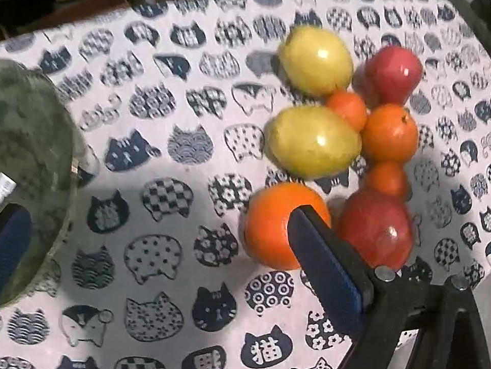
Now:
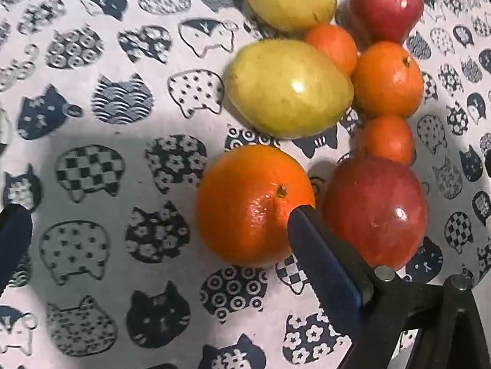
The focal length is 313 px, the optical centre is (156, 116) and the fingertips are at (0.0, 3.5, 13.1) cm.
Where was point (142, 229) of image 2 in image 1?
[206, 241]
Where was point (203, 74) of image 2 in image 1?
[249, 128]
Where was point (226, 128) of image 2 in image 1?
[266, 170]
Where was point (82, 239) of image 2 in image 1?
[160, 249]
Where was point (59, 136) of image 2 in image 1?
[144, 171]
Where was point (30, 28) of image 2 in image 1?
[112, 80]
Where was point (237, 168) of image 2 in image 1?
[273, 198]
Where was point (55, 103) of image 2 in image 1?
[139, 145]
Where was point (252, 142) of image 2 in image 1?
[285, 181]
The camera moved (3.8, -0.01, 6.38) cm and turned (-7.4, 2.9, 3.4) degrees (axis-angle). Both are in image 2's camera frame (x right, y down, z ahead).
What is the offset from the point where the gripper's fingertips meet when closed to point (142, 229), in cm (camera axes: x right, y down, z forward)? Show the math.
In image 1: (206, 241)
Lens distortion: too large to triangulate
Depth ≈ 16.8 cm
Right of the camera ≈ -0.8 cm
Down from the camera ≈ 6.4 cm
Offset = (right, down, depth) − fingertips = (-0.8, 6.4, 16.8) − (0.0, 3.5, 13.1) = (-0.8, 2.9, 3.7) cm
Between the fingers? no
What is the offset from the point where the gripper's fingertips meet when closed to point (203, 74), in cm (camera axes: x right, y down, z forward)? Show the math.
In image 1: (249, 128)
Lens distortion: too large to triangulate
Depth ≈ 22.0 cm
Right of the camera = (x − centre x) × depth / focal length = (203 − 156) × 22.0 / 313 = 3.3 cm
Down from the camera = (y − centre y) × depth / focal length = (74 − 116) × 22.0 / 313 = -3.0 cm
Offset = (right, down, depth) − fingertips = (3.3, -3.0, 22.0) − (0.0, 3.5, 13.1) = (3.3, -6.5, 8.9) cm
Between the fingers? no
